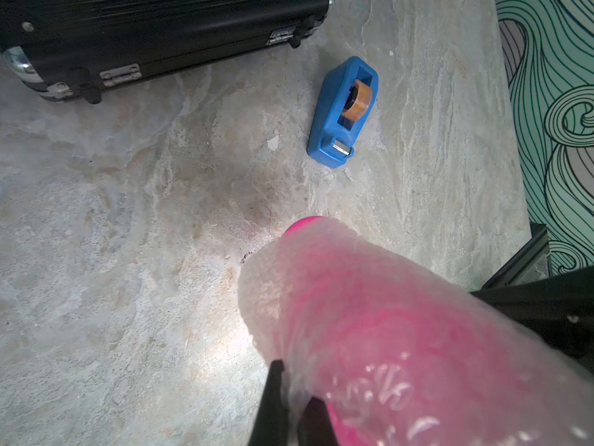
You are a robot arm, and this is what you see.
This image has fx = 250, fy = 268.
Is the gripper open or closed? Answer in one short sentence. It looks mostly closed, with its dark fingers close together at the plastic wrap, though the wrap partly hides them.
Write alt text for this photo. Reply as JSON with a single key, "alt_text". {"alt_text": "Wrist-camera view of a pink item in bubble wrap above a pale stone-look surface, with a blue tape dispenser and a black hard case nearby."}
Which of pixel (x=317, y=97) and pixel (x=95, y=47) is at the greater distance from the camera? pixel (x=317, y=97)
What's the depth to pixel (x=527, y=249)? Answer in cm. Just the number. 59.8
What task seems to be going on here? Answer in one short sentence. A pink item in bubble wrap seems to be being handled, perhaps as part of packing or unpacking it.
